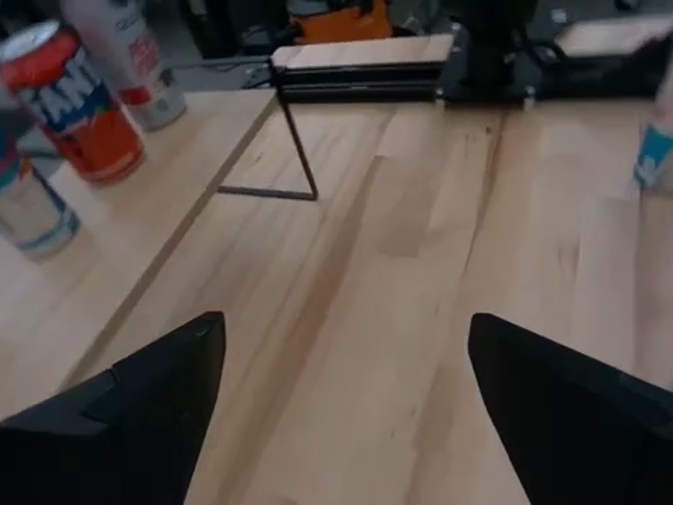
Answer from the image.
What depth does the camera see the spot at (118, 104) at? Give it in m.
About 0.382m.
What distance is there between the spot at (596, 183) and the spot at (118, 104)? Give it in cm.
I'd say 46.1cm.
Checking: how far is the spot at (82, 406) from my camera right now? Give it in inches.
It's about 2.4in away.
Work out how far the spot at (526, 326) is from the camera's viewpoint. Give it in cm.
The depth is 38.3cm.
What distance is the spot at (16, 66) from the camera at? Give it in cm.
That's 31.2cm.
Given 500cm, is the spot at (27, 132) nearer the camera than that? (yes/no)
Yes
